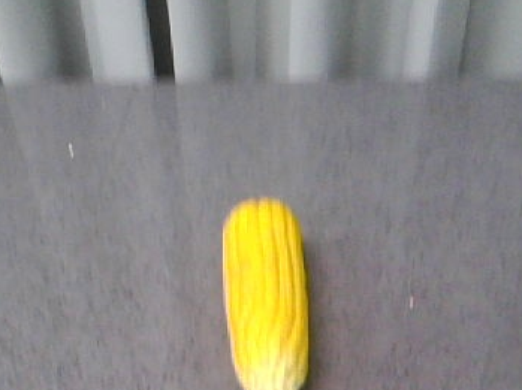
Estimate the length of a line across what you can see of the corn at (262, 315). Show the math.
Real size ≈ 4.5 cm
Edges: (227, 318), (306, 312)
Size in the image = √((306 − 227)² + (318 − 312)²) = 79 px
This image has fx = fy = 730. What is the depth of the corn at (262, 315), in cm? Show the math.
Depth = focal length × real size ÷ size in the image = 730 × 4.5 ÷ 79 = 41.6 cm
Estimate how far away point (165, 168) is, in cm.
59.8
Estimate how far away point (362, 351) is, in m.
0.441
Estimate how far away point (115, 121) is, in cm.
65.9
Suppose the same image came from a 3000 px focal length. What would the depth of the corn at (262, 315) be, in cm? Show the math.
Depth = focal length × real size ÷ size in the image = 3000 × 4.5 ÷ 79 = 170.9 cm
